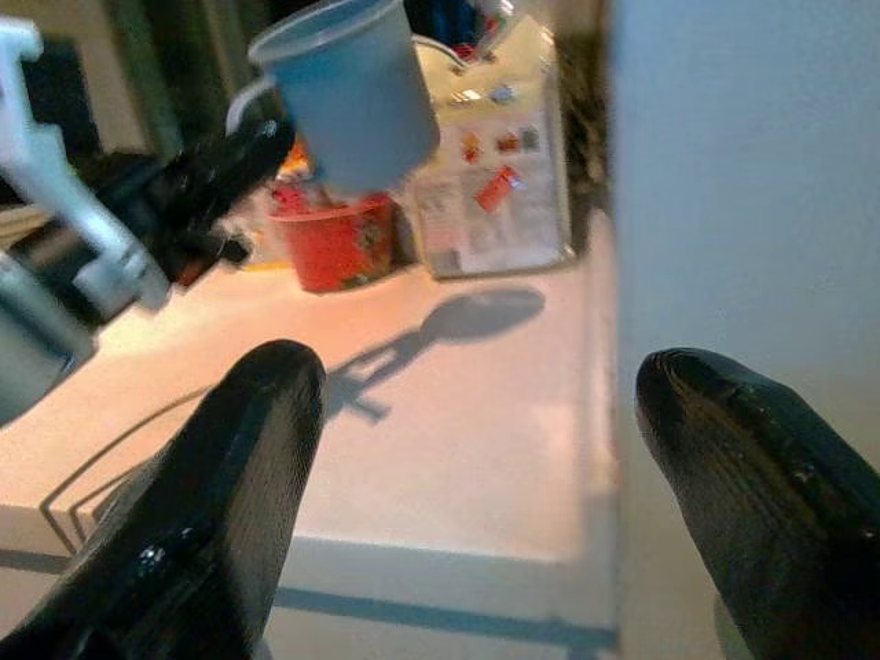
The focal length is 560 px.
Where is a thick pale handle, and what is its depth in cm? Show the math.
Location: (261, 85)
Edge pixels: (226, 123), (268, 75)
Size in the image = sqrt((268 - 226)**2 + (123 - 75)**2) = 64 px
Real size ~ 3.2 cm
Distance from the camera = focal length * real size / size in the image = 560 * 3.2 / 64 = 28.0 cm
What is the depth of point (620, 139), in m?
0.15
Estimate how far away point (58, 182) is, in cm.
19.3
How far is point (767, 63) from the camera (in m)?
0.13
